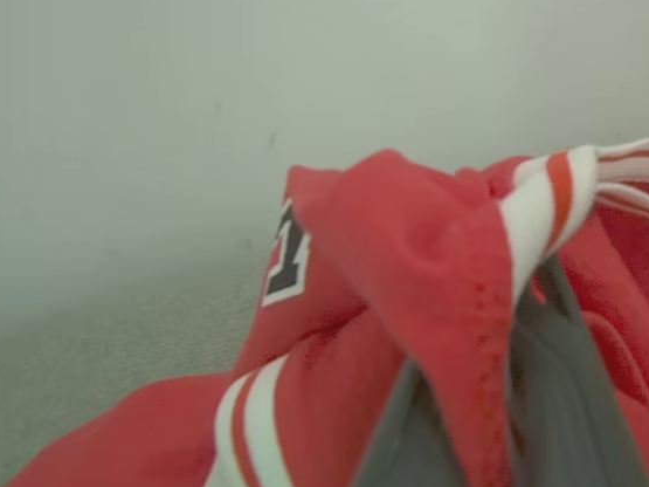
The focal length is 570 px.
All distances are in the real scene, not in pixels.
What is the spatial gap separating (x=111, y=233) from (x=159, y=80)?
0.121 metres

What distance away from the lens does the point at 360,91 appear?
1.517 ft

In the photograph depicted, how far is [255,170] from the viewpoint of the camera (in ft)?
1.558

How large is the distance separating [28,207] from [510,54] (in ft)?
1.265

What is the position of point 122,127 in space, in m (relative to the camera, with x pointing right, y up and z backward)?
(-0.129, 0.078, -0.422)

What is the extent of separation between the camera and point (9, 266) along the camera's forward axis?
0.453 m

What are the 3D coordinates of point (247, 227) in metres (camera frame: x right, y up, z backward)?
(-0.060, 0.013, -0.503)

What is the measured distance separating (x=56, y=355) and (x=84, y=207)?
18.0cm

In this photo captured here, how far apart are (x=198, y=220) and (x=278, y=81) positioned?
5.01 inches

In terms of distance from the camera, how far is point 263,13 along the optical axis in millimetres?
404

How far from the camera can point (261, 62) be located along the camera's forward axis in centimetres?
42.5

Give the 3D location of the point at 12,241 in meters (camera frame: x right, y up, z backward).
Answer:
(-0.201, 0.002, -0.444)

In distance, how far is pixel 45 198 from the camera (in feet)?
1.422

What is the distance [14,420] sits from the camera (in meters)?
0.260

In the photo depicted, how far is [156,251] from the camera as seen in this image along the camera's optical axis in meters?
0.487

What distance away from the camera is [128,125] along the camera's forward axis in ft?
1.387

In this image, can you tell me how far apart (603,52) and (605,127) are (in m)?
0.095
